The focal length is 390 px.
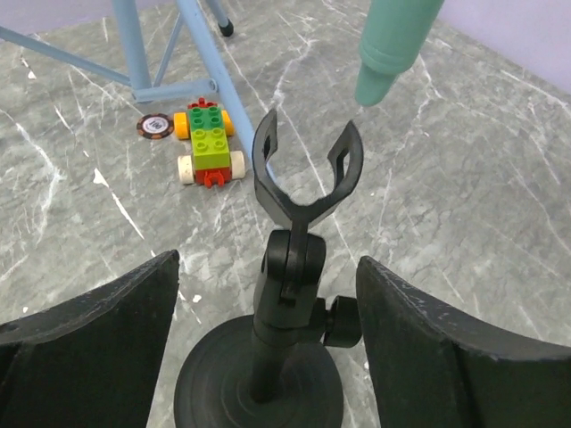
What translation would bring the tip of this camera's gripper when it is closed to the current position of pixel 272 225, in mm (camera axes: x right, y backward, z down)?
(-5, -210, -8)

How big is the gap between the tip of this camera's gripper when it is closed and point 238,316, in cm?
16.8

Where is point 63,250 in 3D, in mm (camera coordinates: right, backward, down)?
(-187, -320, 31)

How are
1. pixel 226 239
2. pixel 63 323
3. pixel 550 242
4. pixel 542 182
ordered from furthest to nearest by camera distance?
pixel 542 182 > pixel 550 242 > pixel 226 239 > pixel 63 323

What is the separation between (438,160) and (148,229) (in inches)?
12.59

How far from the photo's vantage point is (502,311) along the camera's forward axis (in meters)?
0.329

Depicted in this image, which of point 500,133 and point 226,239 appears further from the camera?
point 500,133

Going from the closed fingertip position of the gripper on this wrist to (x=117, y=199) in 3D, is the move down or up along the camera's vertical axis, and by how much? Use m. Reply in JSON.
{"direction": "up", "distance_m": 0.032}

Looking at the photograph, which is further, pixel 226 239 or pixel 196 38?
pixel 226 239

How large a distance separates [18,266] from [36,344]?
0.300 m

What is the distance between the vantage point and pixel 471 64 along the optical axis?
573mm

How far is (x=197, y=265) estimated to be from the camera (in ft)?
1.068

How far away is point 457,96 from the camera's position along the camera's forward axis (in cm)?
51.9

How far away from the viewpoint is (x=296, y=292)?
13.1cm

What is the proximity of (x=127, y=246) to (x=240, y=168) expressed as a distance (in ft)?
0.409

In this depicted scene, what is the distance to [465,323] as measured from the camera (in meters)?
0.084

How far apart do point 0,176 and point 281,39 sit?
395 millimetres

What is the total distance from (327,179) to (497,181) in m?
0.193

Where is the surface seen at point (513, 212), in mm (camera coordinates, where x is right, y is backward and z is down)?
(238, -401, -1)

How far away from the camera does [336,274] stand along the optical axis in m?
0.334

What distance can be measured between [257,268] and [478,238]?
21.8cm

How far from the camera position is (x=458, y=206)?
0.398 metres

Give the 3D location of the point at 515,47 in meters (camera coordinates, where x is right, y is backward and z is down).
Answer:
(0.368, -0.615, -0.266)

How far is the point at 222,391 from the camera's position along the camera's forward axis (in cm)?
25.4

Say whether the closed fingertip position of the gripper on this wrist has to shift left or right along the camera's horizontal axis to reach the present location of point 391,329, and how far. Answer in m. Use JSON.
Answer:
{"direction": "right", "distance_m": 0.035}

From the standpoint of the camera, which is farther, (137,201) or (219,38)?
(219,38)

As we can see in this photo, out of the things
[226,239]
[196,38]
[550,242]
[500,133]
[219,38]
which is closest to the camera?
[196,38]
